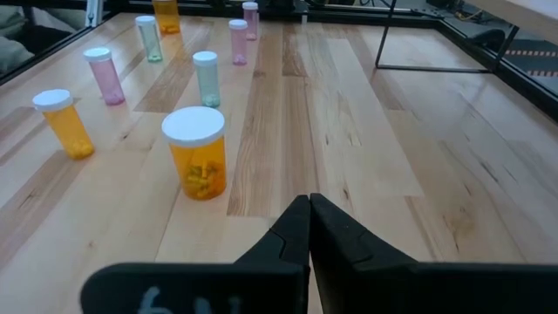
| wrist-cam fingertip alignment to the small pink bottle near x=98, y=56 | 21.1 cm left, 5.2 cm up |
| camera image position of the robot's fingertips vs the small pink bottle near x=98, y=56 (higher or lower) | lower |
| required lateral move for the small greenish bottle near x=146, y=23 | left |
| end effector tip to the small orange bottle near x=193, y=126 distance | 12.8 cm |
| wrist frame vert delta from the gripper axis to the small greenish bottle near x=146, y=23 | 9.6 cm up |
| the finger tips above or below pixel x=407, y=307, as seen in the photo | above |
